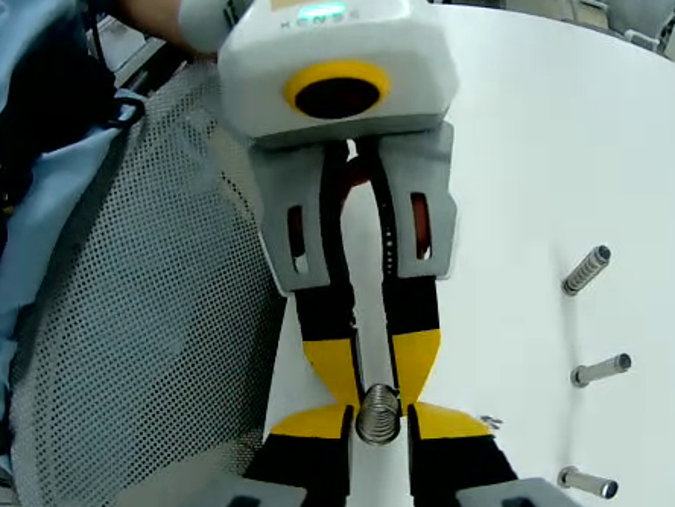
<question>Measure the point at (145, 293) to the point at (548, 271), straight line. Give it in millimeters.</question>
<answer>310</answer>
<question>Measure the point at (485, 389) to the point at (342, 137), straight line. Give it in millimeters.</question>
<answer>185</answer>
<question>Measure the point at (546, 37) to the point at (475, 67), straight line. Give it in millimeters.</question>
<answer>247</answer>
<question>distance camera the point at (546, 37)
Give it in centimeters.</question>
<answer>40.8</answer>
